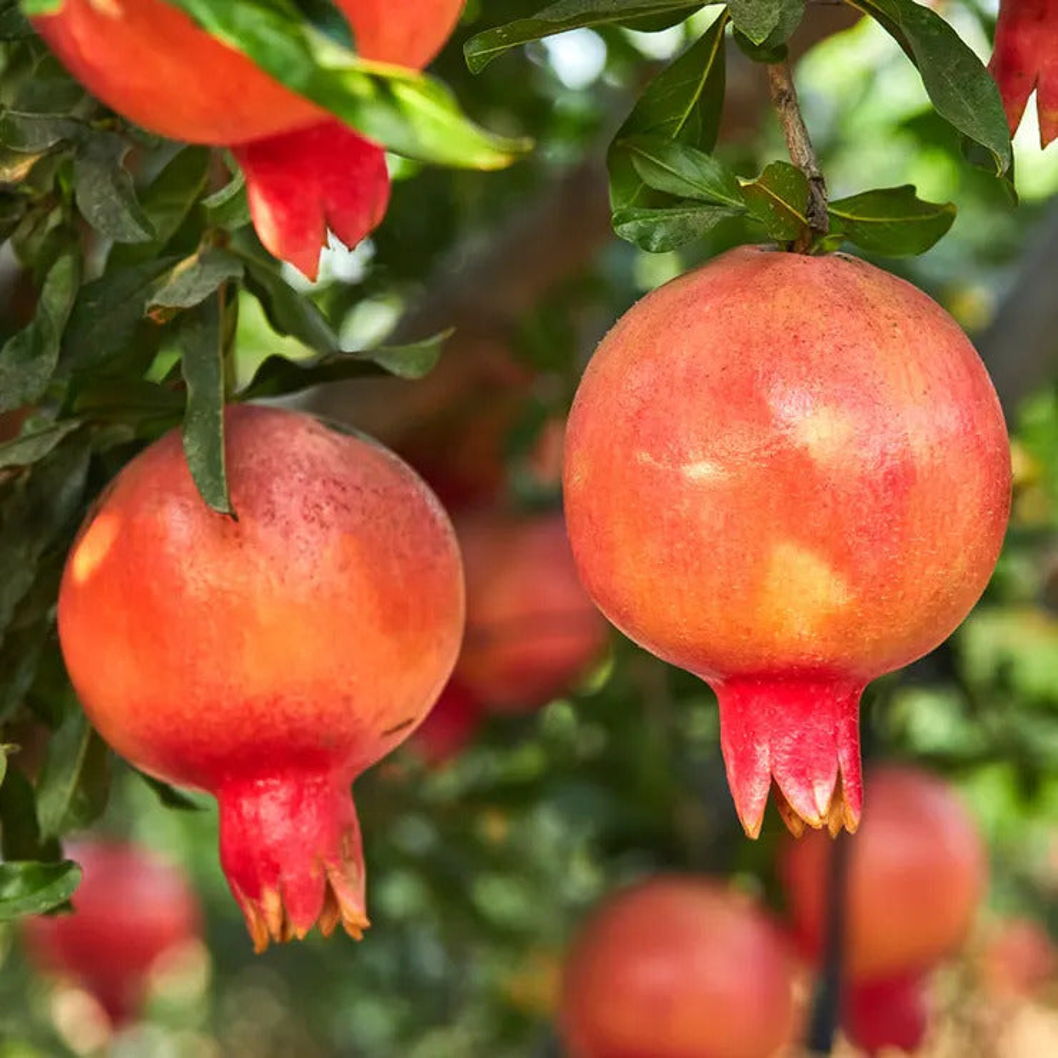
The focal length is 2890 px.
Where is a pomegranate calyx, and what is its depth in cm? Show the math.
Pixel: (293, 855)
Edges: (268, 778), (325, 935)
Apparent size = sqrt((325 - 268)^2 + (935 - 778)^2) = 167 px
Real size: about 3.4 cm
Distance from the camera = focal length * real size / apparent size = 2890 * 3.4 / 167 = 58.8 cm
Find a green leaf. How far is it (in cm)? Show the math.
Pixel: (206, 403)
Edges: (200, 306), (215, 509)
Apparent size = sqrt((215 - 200)^2 + (509 - 306)^2) = 204 px
Real size: about 4.2 cm
Distance from the camera = focal length * real size / apparent size = 2890 * 4.2 / 204 = 59.5 cm
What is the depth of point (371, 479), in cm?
59.2
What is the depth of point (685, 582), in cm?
52.9
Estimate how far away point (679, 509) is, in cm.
52.7
